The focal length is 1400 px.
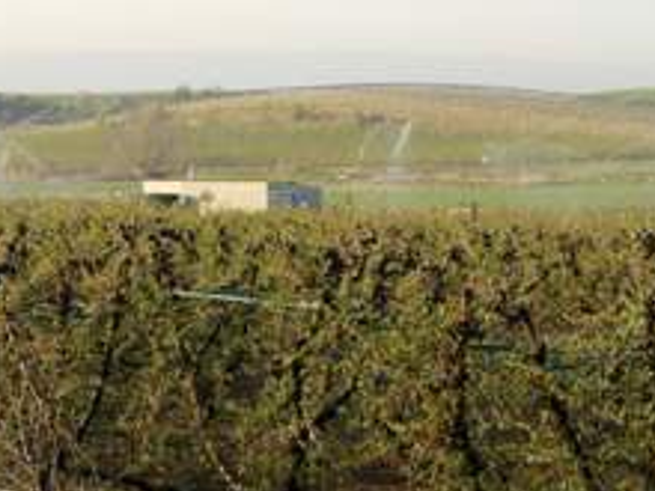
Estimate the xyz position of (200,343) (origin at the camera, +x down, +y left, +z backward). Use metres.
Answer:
(0.89, 1.14, -12.60)

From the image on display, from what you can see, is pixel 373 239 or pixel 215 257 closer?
pixel 373 239

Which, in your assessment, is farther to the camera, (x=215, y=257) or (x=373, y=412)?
(x=215, y=257)

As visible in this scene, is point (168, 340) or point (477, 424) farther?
point (168, 340)

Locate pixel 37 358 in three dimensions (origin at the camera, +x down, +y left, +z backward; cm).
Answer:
(80, 207, -981)

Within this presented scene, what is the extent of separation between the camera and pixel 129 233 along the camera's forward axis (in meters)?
12.5

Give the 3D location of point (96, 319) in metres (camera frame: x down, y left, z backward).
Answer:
(0.61, 1.90, -11.43)

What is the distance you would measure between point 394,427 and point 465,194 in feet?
172

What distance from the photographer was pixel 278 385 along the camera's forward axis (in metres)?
10.3

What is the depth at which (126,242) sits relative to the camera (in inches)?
493

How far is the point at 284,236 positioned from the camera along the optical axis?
16.2 m

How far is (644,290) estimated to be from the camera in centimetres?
867

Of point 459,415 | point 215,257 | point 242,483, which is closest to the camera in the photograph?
point 459,415

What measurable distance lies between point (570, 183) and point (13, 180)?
2868 centimetres

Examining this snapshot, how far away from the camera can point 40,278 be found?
1182cm

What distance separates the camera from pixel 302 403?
1021 centimetres

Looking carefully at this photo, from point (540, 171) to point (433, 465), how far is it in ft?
233

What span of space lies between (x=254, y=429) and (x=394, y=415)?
1.09 meters

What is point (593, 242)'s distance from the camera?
785 inches

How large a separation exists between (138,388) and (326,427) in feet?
5.68

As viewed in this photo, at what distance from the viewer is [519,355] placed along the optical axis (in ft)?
29.6

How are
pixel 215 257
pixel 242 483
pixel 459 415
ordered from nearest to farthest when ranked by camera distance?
pixel 459 415 → pixel 242 483 → pixel 215 257

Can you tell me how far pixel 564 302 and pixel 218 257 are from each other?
382cm
